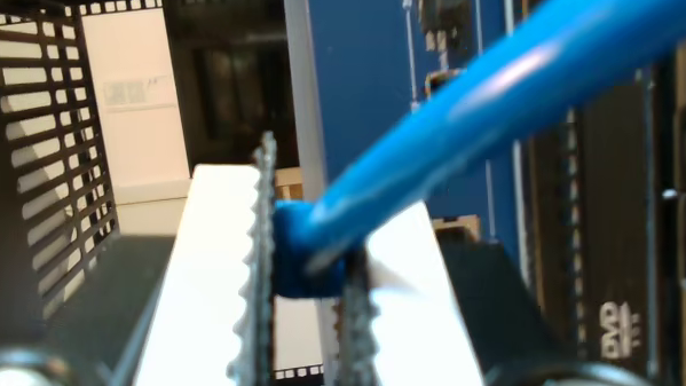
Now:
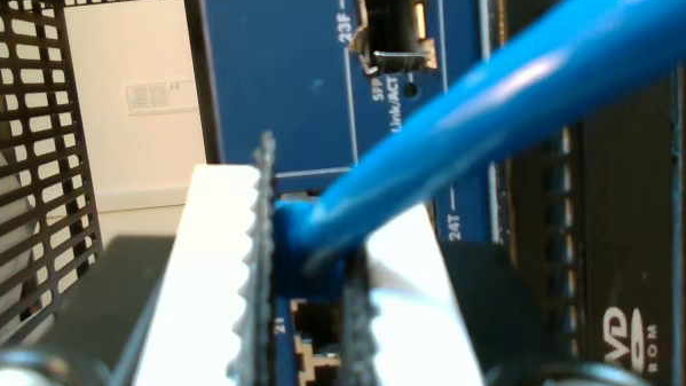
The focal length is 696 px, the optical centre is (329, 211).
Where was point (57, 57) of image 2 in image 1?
[78, 76]
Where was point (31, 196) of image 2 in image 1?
[67, 207]
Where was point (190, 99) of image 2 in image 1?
[169, 95]
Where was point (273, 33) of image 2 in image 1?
[362, 113]
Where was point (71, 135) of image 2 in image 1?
[93, 148]
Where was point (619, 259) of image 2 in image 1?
[611, 268]
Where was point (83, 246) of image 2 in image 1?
hidden
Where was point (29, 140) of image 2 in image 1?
[63, 156]
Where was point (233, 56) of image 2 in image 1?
[333, 130]
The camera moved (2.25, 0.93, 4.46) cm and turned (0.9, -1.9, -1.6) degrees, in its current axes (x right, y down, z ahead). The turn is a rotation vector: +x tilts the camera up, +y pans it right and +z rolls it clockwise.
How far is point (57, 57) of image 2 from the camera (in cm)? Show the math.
Match in image 1: (78, 76)
Lens distortion: small
Without the rotation = (78, 76) rotated by (-0.9, 1.9, 1.6) degrees = (108, 82)
Disparity in x = 108 - 57 = 51 px
Pixels from centre = 108 - 329 = -221 px
Depth = (focal length × move right - pixels from centre × move ahead) / disparity = (696 × 2.25 - (-221) × 4.46) / 51 = (1566 - (-985.66)) / 51 = 2551.66 / 51 = 50.0 cm
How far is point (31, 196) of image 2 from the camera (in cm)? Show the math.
Match in image 1: (67, 207)
Lens distortion: small
Without the rotation = (67, 207) rotated by (-0.9, 1.9, 1.6) degrees = (93, 211)
Disparity in x = 93 - 31 = 62 px
Pixels from centre = 93 - 329 = -236 px
Depth = (focal length × move right - pixels from centre × move ahead) / disparity = (696 × 2.25 - (-236) × 4.46) / 62 = (1566 - (-1052.56)) / 62 = 2618.56 / 62 = 42.2 cm
